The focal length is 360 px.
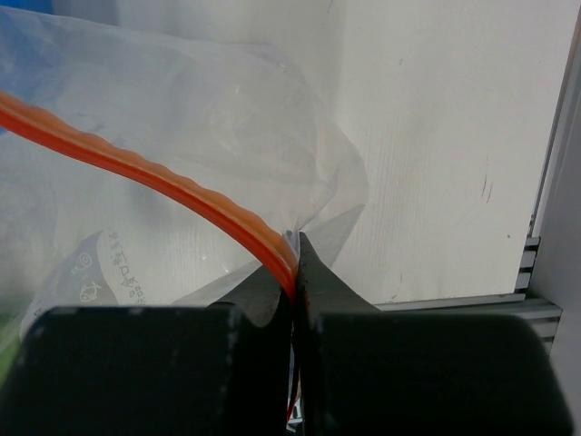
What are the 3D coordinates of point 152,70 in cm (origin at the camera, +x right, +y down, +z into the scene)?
(-11.8, -10.4, 30.6)

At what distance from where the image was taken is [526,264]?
1.472 feet

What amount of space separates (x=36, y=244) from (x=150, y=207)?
0.11 meters

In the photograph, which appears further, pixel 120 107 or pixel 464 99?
pixel 464 99

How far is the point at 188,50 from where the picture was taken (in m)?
0.31

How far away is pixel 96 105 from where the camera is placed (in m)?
0.31

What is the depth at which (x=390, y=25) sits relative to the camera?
1.099 feet

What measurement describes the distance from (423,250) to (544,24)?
0.25 metres

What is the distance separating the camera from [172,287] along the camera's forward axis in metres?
0.36

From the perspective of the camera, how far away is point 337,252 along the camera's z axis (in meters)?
0.38

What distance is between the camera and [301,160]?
344 mm

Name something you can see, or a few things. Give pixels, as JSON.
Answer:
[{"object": "orange-red zipper", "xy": [163, 177]}]

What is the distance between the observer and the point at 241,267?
1.196ft

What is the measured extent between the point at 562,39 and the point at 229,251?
398mm

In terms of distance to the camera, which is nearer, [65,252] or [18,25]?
[18,25]

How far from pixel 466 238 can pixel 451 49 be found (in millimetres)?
199

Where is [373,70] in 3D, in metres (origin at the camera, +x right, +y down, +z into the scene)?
(0.074, -0.117, 0.341)

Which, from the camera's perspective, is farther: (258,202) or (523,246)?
(523,246)
